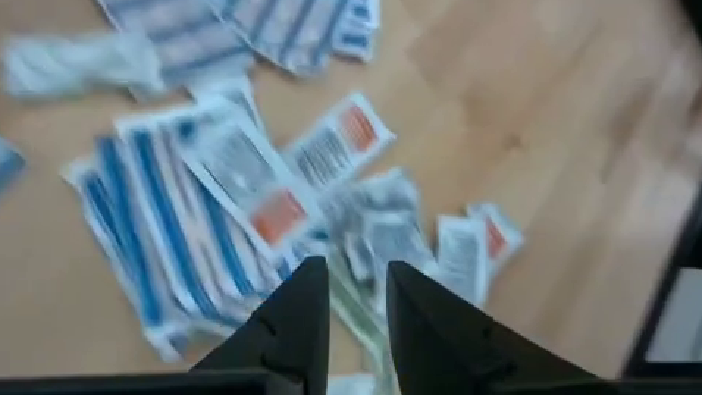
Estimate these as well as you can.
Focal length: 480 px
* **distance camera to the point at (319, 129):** 23.5 centimeters
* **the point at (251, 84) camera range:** 21.5 centimeters
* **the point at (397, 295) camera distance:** 9.3 centimeters
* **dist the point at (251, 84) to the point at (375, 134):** 7.3 centimeters
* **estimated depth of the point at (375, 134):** 25.6 centimeters
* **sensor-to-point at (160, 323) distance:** 18.1 centimeters
